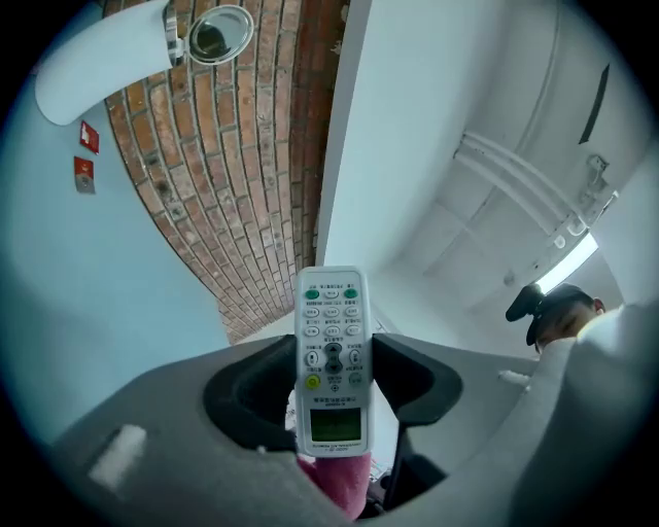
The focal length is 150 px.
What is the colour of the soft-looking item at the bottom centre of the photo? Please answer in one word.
Pink
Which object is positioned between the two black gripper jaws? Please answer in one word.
Remote
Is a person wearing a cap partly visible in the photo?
Yes, on the right side.
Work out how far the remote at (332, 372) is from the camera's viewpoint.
79 mm
